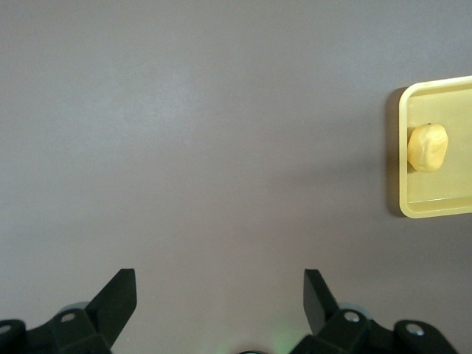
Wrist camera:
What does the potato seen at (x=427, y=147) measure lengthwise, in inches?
Approximately 3.5 in
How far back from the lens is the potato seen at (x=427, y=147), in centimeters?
Approximately 51.1 cm
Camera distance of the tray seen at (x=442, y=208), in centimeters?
Approximately 56.4 cm
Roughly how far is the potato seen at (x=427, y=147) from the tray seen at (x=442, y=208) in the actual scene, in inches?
Approximately 5.7 in
